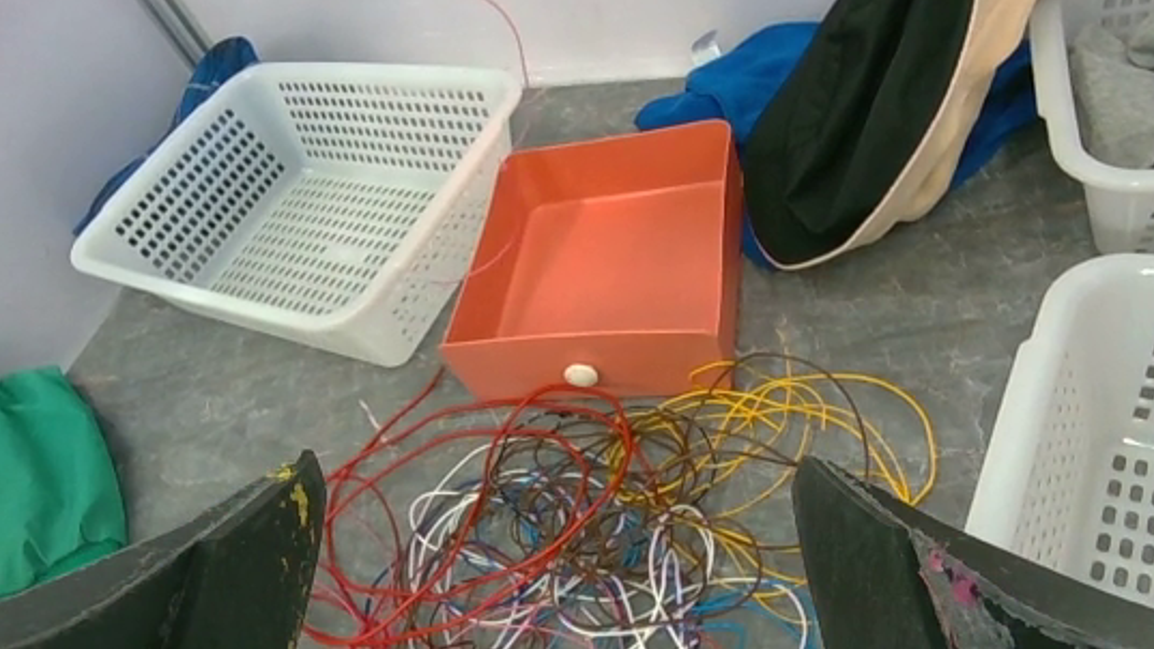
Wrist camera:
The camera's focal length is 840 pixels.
[request] Could you tell me how far apart the orange tray seen at x=602, y=284 and the white basket seen at x=310, y=211 really are?
1) 149.2 cm
2) 70.7 cm
3) 33.5 cm
4) 314.8 cm
[reply] 3
[request] Estimate the orange tray's real width, not how big it looks in the image.
1) 9.3 cm
2) 19.0 cm
[reply] 2
[request] Depth reading at the white basket seen at x=310, y=211?
1) 168.5 cm
2) 744.4 cm
3) 80.2 cm
4) 354.2 cm
[reply] 3
[request] Tell me the distance from the viewpoint to the orange tray.
1) 136.2 cm
2) 62.6 cm
[reply] 2
